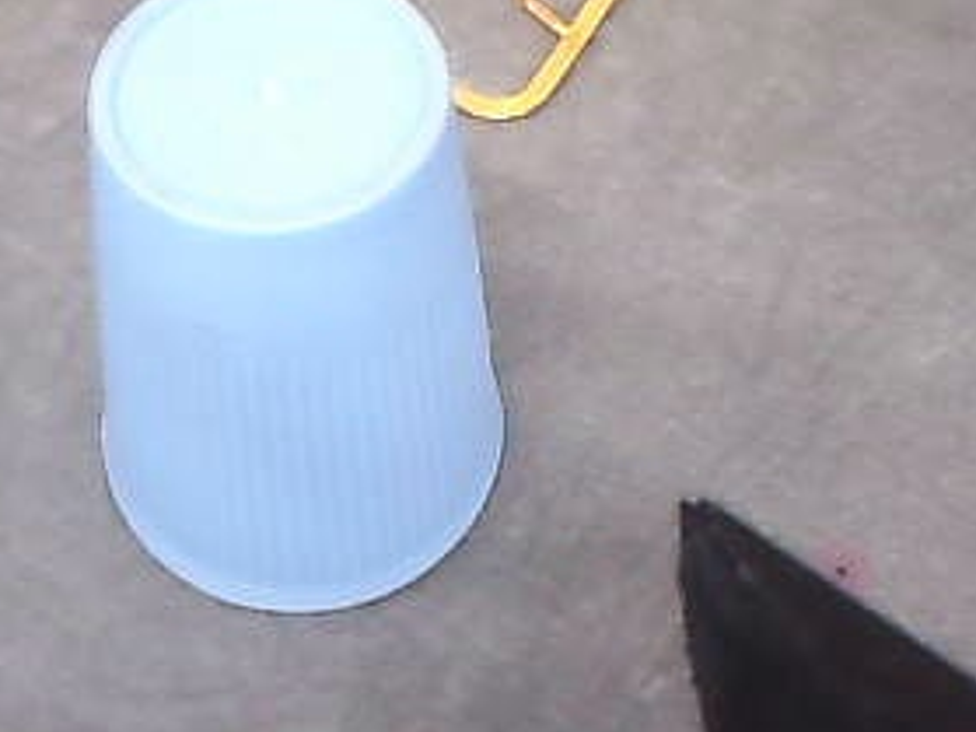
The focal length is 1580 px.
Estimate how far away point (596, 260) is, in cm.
35.1
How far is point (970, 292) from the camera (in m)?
0.341
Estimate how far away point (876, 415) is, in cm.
32.4
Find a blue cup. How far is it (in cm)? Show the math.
Pixel: (302, 401)
Opposite edges: (100, 293), (481, 276)
Span in pixels = √((481 − 100)² + (293 − 276)²) = 381 px
Physical span ≈ 6.5 cm
Depth = focal length × physical span ÷ span in pixels = 1580 × 6.5 ÷ 381 = 27.0 cm
